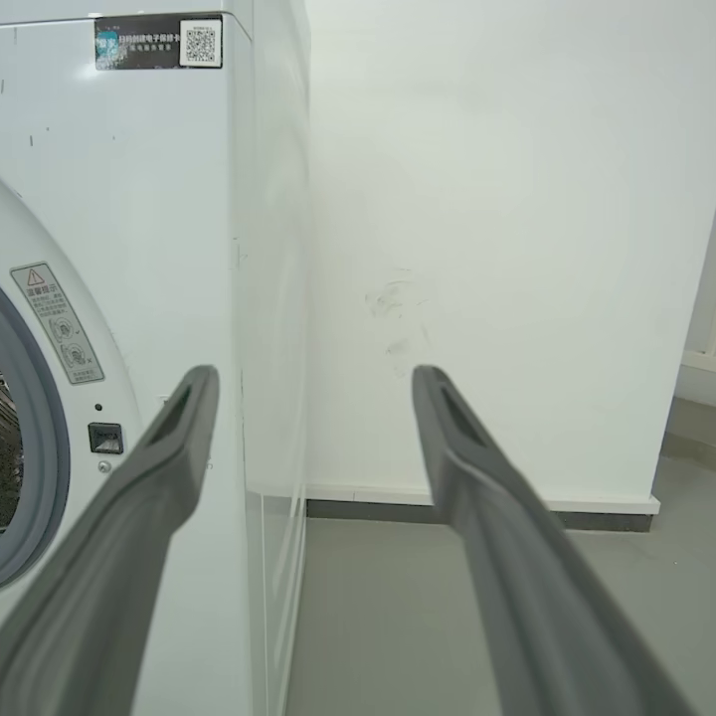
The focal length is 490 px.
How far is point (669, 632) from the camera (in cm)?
75.4
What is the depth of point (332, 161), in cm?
84.4
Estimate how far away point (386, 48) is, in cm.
78.3
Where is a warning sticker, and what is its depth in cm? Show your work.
Position in the image: (35, 279)
Edges: (28, 267), (91, 381)
Span in pixels = √((91 − 28)² + (381 − 267)²) = 130 px
Physical span ≈ 8.1 cm
Distance = focal length × physical span / span in pixels = 490 × 8.1 / 130 = 30.5 cm
